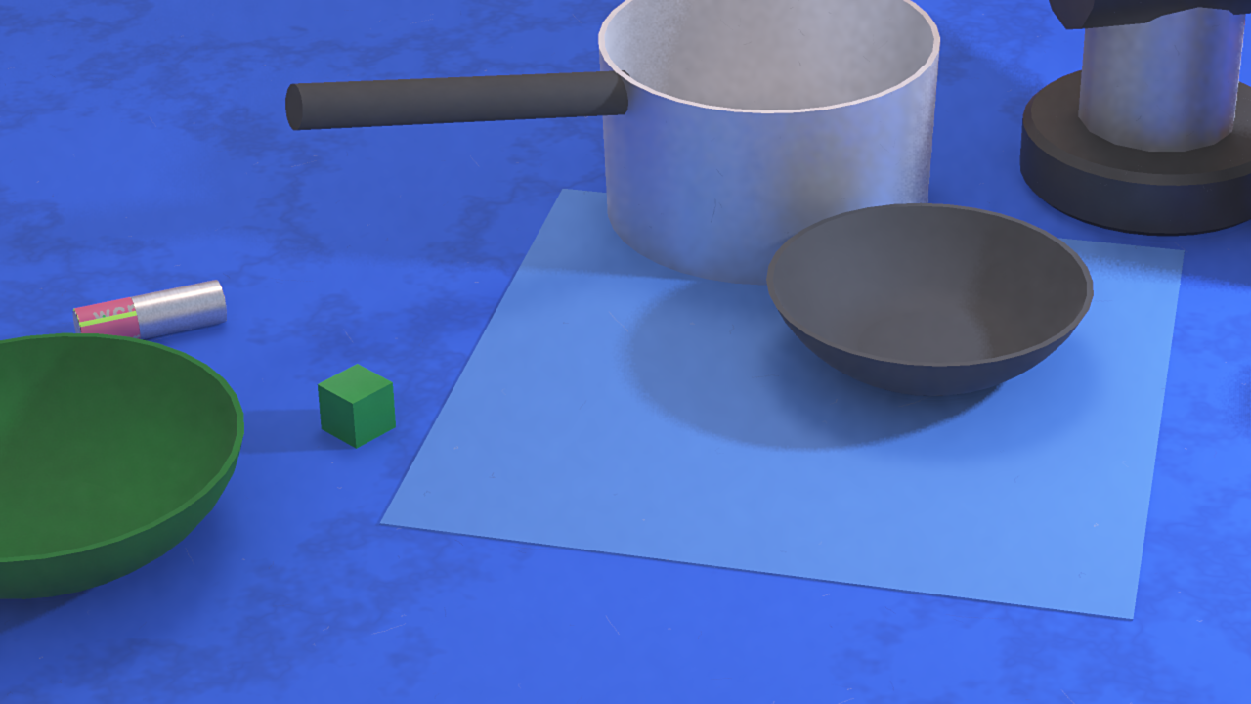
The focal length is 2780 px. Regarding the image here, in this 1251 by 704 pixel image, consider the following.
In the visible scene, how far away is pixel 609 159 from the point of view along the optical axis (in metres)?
1.396

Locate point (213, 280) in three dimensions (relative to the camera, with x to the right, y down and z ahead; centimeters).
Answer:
(-19.8, -3.5, 134.0)

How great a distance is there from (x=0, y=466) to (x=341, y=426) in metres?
0.151

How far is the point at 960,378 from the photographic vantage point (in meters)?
1.233

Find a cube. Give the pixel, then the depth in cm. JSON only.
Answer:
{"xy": [357, 406], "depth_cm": 123.8}

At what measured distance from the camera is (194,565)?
3.849ft

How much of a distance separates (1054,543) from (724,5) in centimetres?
41.0

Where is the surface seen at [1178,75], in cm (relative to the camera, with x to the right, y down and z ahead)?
(27.5, -13.7, 138.3)

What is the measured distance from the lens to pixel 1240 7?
4.500 feet

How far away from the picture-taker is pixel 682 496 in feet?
3.969

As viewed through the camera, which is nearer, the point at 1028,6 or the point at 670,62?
the point at 670,62

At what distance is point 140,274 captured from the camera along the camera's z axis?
1.386 m

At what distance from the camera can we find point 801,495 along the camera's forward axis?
120.9 cm

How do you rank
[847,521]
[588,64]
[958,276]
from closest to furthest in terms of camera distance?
[847,521] < [958,276] < [588,64]

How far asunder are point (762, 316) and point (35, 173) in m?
0.412

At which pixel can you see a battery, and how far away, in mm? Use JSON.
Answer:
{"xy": [155, 312], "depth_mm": 1321}

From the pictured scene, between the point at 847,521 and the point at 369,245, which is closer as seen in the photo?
the point at 847,521

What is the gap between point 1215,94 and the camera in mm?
1395

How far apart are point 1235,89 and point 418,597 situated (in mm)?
527
